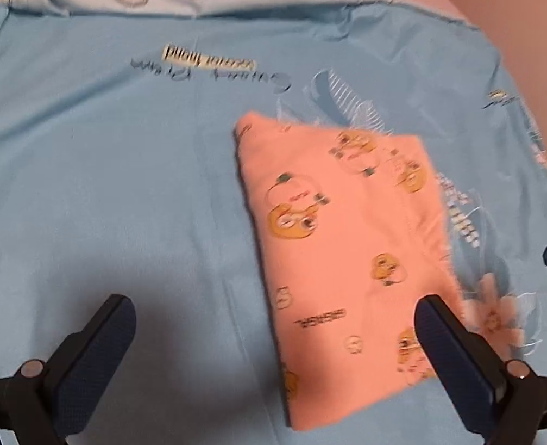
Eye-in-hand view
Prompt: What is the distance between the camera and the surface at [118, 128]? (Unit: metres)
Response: Somewhere near 0.244 metres.

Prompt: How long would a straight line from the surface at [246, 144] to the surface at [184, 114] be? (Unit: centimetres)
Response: 6.6 centimetres or so.

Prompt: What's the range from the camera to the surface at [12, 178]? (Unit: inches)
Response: The depth is 7.5 inches.

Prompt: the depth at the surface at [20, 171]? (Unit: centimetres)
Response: It's about 19.5 centimetres away.

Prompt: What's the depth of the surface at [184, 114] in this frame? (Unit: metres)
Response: Somewhere near 0.275 metres.

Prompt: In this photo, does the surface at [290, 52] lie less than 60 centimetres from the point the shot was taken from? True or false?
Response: True.

